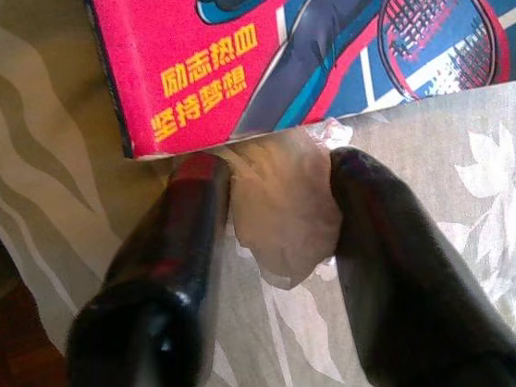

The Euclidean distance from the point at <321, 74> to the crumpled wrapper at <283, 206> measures 39 mm.
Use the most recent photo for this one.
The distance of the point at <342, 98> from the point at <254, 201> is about 40 mm.
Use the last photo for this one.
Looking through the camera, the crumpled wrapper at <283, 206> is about 95 mm away.
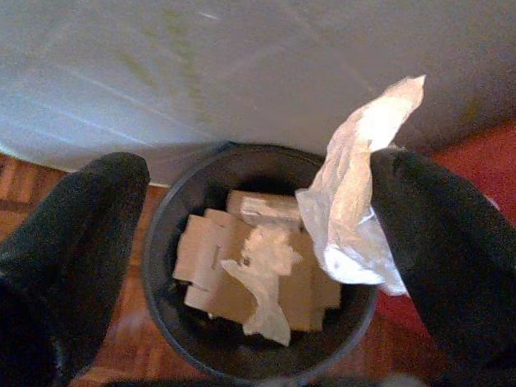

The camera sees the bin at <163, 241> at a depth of 440 mm.
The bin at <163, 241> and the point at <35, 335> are 396 mm apart.
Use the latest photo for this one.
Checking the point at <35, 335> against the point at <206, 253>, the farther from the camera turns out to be the point at <206, 253>.
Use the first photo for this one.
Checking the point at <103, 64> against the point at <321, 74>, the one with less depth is the point at <103, 64>.
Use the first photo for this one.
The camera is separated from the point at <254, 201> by 97 mm.
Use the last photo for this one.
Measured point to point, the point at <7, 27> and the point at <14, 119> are 250 mm apart.
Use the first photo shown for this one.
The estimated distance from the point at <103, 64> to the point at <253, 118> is 36 mm.
